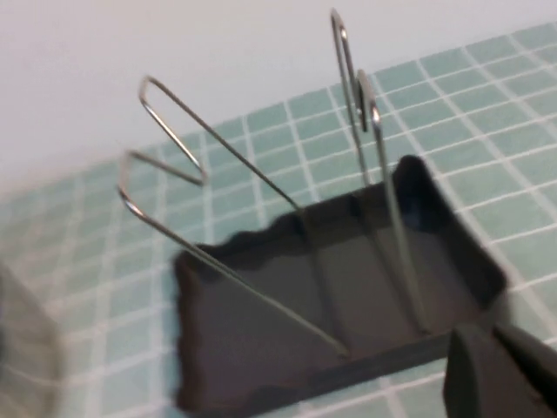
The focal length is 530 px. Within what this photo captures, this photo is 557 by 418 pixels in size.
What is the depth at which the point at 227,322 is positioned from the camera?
0.369m

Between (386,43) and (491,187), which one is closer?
(491,187)

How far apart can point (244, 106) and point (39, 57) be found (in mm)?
211

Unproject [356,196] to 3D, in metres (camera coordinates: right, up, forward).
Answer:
(0.060, 0.018, 0.398)

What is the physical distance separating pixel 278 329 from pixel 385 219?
0.394ft

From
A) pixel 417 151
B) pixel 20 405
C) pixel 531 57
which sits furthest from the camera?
pixel 531 57

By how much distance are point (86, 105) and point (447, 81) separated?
1.227ft

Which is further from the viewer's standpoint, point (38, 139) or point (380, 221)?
point (38, 139)

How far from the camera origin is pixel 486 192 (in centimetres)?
39.6

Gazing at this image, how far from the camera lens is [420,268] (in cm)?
35.7

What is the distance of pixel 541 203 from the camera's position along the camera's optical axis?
1.222 ft

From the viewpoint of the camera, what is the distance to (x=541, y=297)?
12.39 inches

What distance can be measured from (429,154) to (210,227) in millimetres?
198

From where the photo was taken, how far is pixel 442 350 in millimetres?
298

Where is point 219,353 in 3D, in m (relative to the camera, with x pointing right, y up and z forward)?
(-0.038, -0.089, 0.353)

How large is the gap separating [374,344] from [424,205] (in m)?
0.121

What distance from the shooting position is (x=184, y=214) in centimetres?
48.2

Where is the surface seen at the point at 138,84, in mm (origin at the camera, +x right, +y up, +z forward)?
(-145, 142, 557)

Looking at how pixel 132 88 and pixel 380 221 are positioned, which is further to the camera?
pixel 132 88

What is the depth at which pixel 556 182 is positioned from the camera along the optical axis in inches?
15.14

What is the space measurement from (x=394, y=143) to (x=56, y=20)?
345mm

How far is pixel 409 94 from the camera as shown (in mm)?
531

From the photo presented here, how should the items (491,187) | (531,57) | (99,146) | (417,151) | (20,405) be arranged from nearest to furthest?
(20,405)
(491,187)
(417,151)
(531,57)
(99,146)
